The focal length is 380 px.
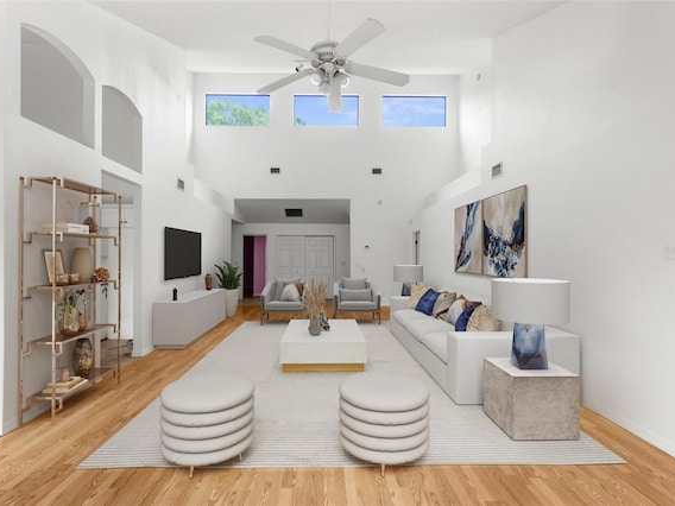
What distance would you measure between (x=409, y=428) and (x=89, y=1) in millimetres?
5268

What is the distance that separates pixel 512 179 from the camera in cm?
482

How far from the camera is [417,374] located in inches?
169

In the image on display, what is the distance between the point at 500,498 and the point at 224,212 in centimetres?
817

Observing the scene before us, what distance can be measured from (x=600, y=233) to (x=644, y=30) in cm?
158

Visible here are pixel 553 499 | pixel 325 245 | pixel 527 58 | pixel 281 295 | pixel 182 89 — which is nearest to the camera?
pixel 553 499

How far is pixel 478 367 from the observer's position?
3401 millimetres

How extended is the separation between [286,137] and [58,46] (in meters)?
6.08

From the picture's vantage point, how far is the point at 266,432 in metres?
2.84

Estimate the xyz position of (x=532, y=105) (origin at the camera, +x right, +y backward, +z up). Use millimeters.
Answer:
(2229, -4392, 1691)

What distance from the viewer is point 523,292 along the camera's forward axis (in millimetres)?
2716

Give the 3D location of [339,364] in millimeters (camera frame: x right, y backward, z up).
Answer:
(15, -4338, -1274)

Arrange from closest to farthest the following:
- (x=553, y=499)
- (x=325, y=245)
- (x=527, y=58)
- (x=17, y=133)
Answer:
(x=553, y=499) → (x=17, y=133) → (x=527, y=58) → (x=325, y=245)

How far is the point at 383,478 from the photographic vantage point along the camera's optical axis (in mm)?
2300

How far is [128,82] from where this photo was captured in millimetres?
4721

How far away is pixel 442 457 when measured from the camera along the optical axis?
99.9 inches

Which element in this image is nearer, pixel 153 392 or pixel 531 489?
pixel 531 489

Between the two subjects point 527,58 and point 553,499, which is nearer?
point 553,499

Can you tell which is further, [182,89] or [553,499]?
[182,89]

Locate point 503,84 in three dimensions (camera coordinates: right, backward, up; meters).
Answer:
(2.18, -5.06, 2.22)

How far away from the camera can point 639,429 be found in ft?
9.47

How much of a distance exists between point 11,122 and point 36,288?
1318 mm

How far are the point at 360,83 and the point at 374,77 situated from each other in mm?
5982
